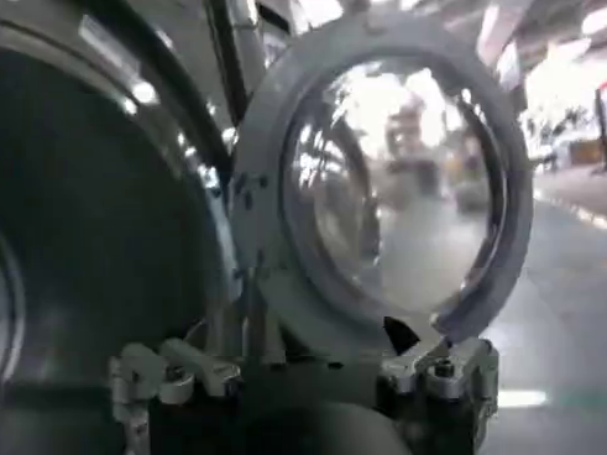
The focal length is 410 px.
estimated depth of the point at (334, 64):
61.1 centimetres
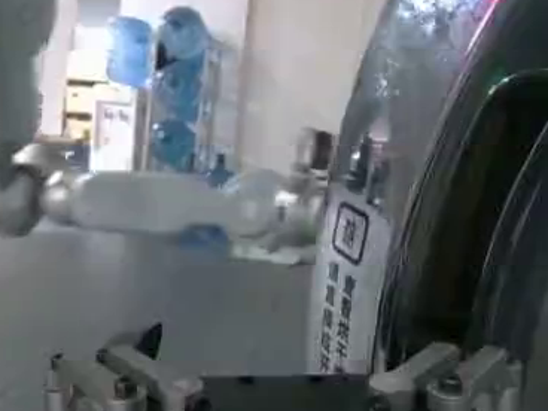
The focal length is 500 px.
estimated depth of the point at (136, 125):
173.3 centimetres
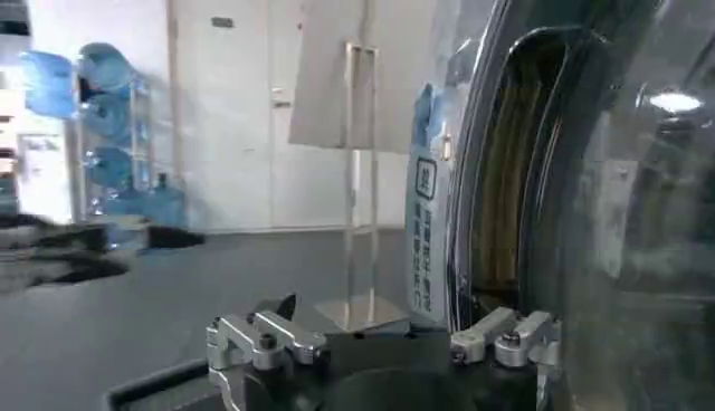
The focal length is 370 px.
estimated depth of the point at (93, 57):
136.1 centimetres
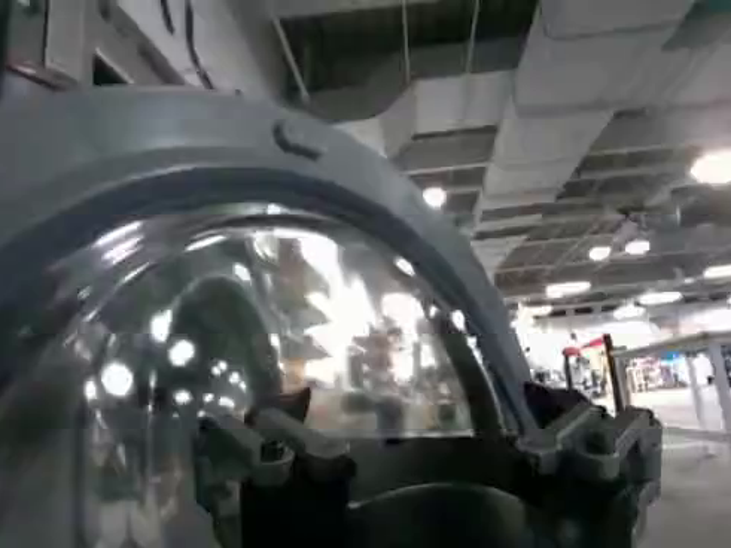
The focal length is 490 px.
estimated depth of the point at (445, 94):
541.0 centimetres
